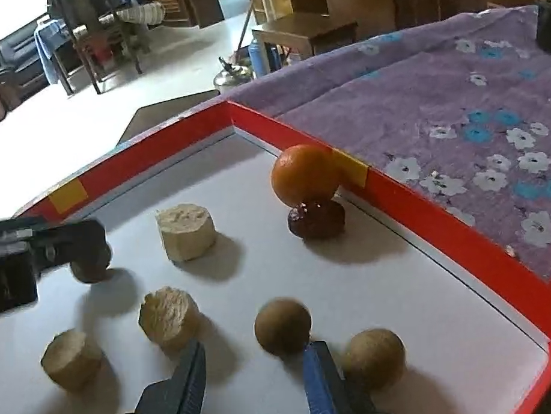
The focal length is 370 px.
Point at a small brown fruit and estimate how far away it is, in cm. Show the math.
Location: (283, 324)
Edge pixels: (255, 322), (309, 331)
Size in pixels = √((309 - 255)² + (331 - 322)²) = 55 px
True size ≈ 2.1 cm
Depth = focal length · true size / size in pixels = 370 · 2.1 / 55 = 14.1 cm
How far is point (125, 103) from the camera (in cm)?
230.1
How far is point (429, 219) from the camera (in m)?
0.152
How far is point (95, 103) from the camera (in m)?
2.504
